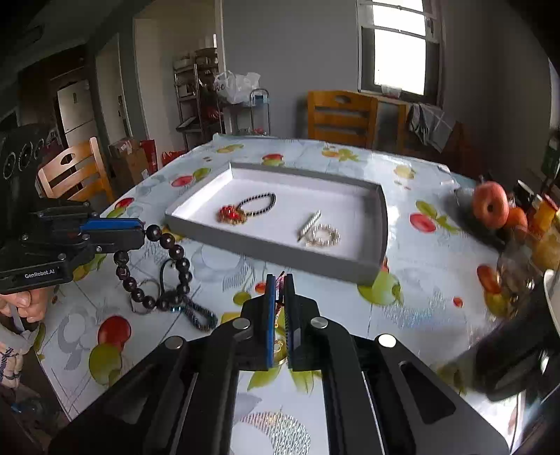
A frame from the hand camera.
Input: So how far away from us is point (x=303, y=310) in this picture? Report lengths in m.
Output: 0.091 meters.
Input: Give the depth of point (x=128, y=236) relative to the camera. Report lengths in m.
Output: 0.142 meters.
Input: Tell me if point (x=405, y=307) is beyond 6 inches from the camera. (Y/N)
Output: Y.
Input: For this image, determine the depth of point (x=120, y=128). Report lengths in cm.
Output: 240.9 centimeters.
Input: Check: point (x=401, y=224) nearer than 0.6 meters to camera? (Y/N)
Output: Y.
